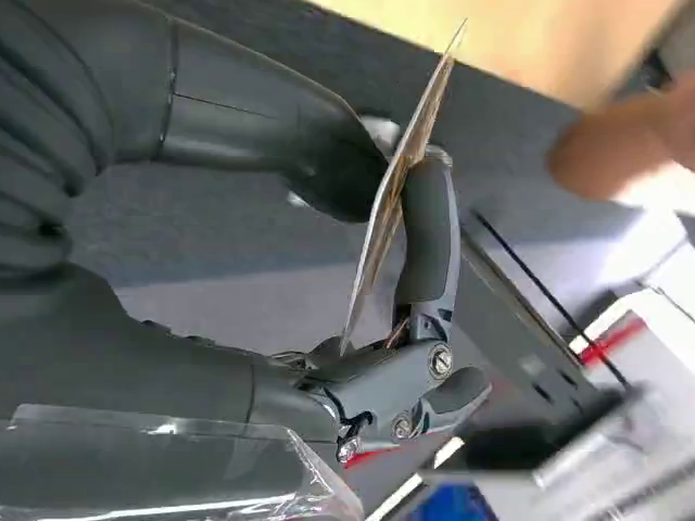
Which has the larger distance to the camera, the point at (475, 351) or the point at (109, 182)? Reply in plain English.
As for the point at (475, 351) and the point at (109, 182), the farther away is the point at (109, 182).
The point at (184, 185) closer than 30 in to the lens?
no
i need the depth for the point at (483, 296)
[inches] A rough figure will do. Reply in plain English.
The z-distance from the camera to the point at (483, 296) is 42 in.
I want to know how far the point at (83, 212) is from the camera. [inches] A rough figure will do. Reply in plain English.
The estimated depth of the point at (83, 212) from the camera is 47 in.
